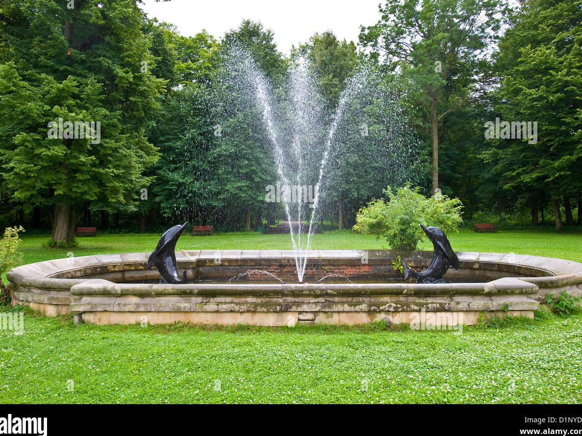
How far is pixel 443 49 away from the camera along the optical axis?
28022 millimetres

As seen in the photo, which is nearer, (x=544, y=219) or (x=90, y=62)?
(x=90, y=62)

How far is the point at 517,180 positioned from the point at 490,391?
2411 cm

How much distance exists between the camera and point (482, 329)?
5082 mm

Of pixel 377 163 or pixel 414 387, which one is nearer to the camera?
pixel 414 387

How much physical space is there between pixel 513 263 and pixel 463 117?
87.4 ft

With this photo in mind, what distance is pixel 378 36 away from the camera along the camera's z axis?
29.4 m

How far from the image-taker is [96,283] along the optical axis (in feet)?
18.5

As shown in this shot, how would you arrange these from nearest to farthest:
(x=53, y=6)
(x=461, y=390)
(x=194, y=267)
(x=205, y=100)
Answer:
1. (x=461, y=390)
2. (x=194, y=267)
3. (x=53, y=6)
4. (x=205, y=100)

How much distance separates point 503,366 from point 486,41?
1246 inches

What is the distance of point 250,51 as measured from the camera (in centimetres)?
2704

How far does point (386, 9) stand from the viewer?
1154 inches

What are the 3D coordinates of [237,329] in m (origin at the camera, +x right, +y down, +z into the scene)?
(-0.76, 1.60, 5.17)

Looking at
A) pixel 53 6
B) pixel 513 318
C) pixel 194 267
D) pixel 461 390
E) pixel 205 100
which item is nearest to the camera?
pixel 461 390

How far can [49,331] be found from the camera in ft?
16.9

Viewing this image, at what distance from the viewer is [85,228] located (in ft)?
79.6

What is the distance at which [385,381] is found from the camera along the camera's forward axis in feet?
12.0

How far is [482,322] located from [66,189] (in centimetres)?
1463

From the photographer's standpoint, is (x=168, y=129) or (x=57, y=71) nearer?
(x=57, y=71)

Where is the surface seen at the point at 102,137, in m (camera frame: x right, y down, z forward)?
(-7.86, -3.37, 15.10)

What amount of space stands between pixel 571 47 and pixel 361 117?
13095 millimetres

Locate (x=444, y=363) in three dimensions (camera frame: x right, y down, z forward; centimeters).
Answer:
(174, 164, 408)

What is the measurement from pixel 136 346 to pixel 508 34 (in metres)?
34.2
